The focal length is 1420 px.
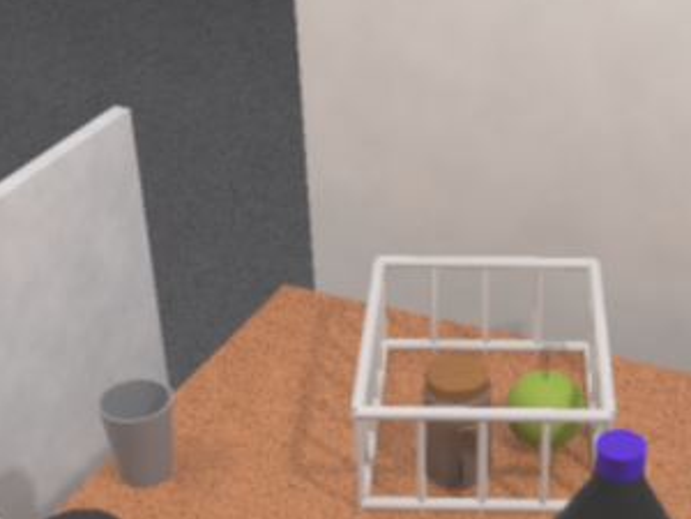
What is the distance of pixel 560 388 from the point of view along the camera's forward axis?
1301 millimetres

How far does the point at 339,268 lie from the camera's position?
66.62 inches

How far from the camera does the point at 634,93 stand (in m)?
1.42

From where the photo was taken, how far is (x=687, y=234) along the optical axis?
146.1cm

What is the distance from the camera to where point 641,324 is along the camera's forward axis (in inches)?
60.51
